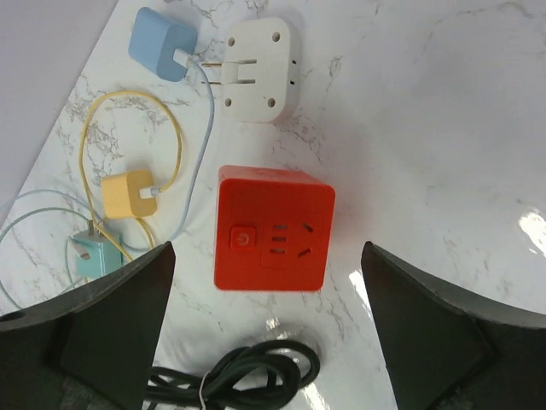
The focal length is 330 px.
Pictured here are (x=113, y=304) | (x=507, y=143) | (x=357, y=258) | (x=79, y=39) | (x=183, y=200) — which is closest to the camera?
(x=113, y=304)

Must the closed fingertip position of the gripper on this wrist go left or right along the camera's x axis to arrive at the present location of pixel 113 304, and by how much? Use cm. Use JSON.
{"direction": "left", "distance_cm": 4.2}

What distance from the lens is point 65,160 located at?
39.3cm

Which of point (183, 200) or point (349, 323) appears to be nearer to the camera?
point (349, 323)

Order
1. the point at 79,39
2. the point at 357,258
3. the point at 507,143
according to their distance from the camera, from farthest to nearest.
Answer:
the point at 79,39, the point at 357,258, the point at 507,143

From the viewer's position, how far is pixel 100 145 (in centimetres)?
35.2

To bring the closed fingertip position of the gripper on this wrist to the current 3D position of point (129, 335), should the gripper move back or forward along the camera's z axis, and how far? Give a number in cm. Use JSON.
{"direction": "back", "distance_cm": 4.6}

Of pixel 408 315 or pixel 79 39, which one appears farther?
pixel 79 39

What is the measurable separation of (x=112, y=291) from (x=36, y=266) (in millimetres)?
481

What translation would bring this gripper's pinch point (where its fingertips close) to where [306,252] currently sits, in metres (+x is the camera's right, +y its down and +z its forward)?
(0.021, 0.004, 0.029)

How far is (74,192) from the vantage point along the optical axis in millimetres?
391

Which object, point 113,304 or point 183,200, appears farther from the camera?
point 183,200

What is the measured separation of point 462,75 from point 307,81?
0.299ft

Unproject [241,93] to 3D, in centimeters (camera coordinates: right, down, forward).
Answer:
(-2.1, -7.8, 23.2)

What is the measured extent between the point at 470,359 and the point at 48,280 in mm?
525

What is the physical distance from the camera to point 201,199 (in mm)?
283

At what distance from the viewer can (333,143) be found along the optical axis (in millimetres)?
216

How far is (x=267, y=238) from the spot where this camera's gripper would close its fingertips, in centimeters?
2.3

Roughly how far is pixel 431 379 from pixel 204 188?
0.226 metres

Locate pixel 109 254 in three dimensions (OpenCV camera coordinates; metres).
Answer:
(-0.162, 0.049, 0.332)

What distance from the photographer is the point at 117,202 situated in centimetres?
30.1

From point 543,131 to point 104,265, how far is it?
0.355 metres

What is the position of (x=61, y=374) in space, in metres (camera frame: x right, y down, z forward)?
(-0.045, 0.036, 0.071)

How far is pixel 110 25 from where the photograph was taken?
0.320m

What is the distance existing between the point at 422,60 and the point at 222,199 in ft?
0.440

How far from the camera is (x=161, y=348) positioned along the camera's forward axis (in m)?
0.337

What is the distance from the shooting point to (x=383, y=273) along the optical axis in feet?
0.398
